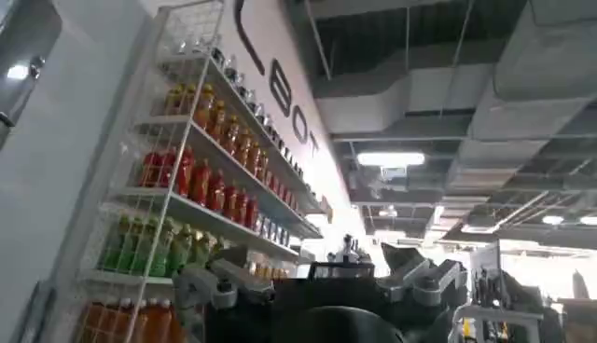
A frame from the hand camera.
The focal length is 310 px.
What's the distance from my viewpoint to the spot at pixel (x=115, y=116)? 105.7 centimetres
Depth of the spot at pixel (x=130, y=89) from the viewer? 107.8 centimetres
i need the depth for the spot at pixel (x=147, y=71) 110.3 centimetres
i need the depth for the spot at pixel (x=156, y=43) 114.3 centimetres
